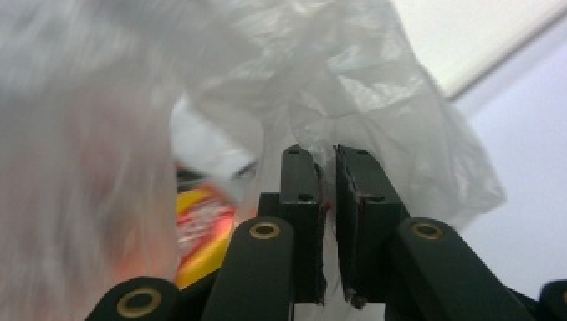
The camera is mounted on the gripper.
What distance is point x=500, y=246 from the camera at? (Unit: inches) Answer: Approximately 7.1in.
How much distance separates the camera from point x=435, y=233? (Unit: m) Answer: Approximately 0.073m.
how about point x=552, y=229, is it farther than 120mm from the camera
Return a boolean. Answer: True
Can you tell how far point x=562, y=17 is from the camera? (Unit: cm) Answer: Approximately 26.7cm.
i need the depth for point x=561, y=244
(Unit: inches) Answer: Approximately 6.8in.
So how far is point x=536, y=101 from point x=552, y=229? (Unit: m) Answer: Approximately 0.092m.
